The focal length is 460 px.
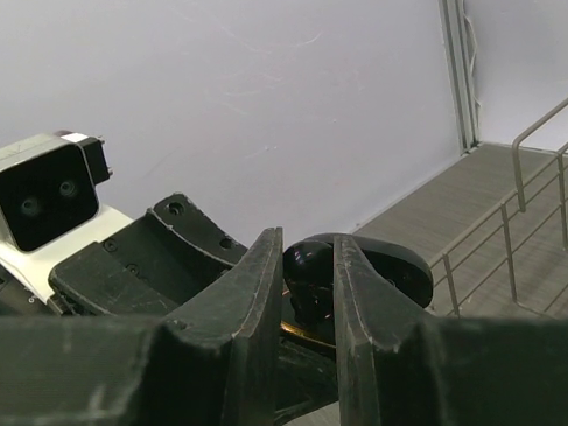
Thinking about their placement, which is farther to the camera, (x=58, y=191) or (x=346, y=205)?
(x=346, y=205)

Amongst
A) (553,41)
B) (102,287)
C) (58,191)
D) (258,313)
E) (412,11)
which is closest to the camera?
(258,313)

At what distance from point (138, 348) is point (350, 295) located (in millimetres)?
64

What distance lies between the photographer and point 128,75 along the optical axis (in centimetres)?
57.6

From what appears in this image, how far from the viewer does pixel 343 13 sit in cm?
70.3

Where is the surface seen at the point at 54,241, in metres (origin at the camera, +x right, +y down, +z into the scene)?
(-0.103, 0.012, 0.212)

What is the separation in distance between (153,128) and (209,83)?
99 mm

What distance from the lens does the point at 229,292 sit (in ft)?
0.317

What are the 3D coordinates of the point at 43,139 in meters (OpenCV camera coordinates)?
(-0.109, -0.034, 0.212)

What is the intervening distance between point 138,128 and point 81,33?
0.419 ft

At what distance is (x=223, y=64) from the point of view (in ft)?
2.072

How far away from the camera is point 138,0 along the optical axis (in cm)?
55.6

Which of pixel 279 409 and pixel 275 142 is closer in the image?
pixel 279 409

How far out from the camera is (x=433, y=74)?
32.82 inches

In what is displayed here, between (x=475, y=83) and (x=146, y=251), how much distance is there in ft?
2.720

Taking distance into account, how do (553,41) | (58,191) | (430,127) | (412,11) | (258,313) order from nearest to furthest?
(258,313)
(58,191)
(553,41)
(412,11)
(430,127)

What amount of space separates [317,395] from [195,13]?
0.561m

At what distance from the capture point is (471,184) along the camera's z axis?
2.439 feet

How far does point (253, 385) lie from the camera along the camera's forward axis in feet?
0.228

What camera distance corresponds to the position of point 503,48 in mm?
778

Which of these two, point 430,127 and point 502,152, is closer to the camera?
point 502,152

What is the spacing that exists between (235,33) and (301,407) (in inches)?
22.49

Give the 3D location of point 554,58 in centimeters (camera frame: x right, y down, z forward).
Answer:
(44.5, -25.3, 70.7)
